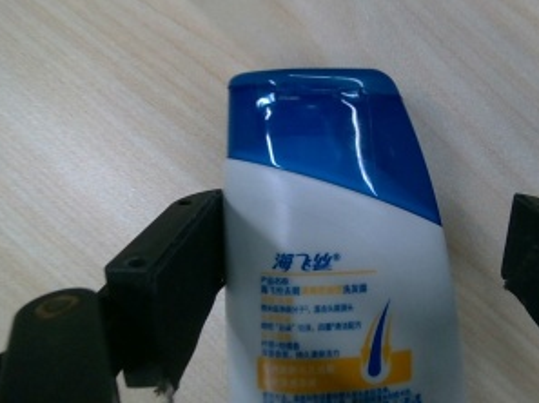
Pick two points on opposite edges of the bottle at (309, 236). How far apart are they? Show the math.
Physical size ≈ 4.9 cm
Edges: (227, 238), (441, 234)
Apparent size = √((441 − 227)² + (238 − 234)²) = 214 px
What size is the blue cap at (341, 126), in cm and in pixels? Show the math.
Physical size ≈ 4.6 cm
Edges: (231, 91), (420, 151)
Apparent size = √((420 − 231)² + (151 − 91)²) = 198 px
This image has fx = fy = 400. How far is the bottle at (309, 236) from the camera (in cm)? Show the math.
Depth = focal length × physical size ÷ apparent size = 400 × 4.9 ÷ 214 = 9.2 cm
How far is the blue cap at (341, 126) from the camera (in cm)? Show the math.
Depth = focal length × physical size ÷ apparent size = 400 × 4.6 ÷ 198 = 9.3 cm
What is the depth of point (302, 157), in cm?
8.7
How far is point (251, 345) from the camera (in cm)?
8.9
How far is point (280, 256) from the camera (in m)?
0.086
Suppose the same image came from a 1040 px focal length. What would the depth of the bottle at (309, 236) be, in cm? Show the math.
Depth = focal length × physical size ÷ apparent size = 1040 × 4.9 ÷ 214 = 23.8 cm
